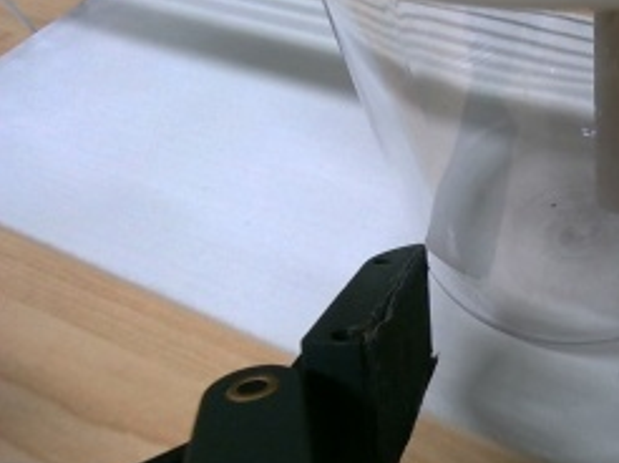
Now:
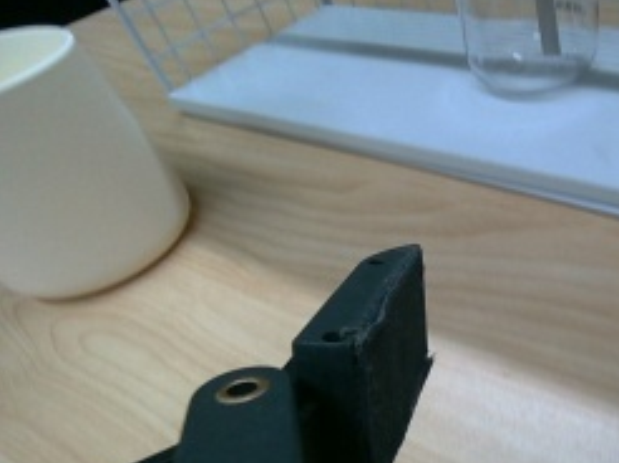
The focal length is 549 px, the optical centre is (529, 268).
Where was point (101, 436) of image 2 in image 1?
out of view
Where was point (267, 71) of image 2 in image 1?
[70, 100]
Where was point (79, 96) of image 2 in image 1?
out of view
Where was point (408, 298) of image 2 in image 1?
on the gripper
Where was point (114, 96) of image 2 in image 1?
out of view
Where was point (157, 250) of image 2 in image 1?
out of view
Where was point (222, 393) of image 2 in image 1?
on the gripper
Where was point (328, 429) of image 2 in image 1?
on the gripper
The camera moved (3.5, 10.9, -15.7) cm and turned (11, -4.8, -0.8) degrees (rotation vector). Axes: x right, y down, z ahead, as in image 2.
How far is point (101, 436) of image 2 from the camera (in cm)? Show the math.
Match in image 1: out of view, so can't triangulate
Depth: about 19.3 cm
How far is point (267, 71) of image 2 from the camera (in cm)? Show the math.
Match in image 1: (70, 100)
Lens distortion: small
With the camera's turn undone = (70, 100) rotated by (-11, 4.8, 0.8) degrees = (160, 211)
Disparity in y = 211 - 71 = 140 px
Pixels from centre = 211 - 268 = -57 px
Depth = (focal length * move down - pixels from centre * move ahead) / disparity = (549 * 10.9 - (-57) * (-15.7)) / 140 = (5984.1 - 894.9) / 140 = 5089.2 / 140 = 36.4 cm
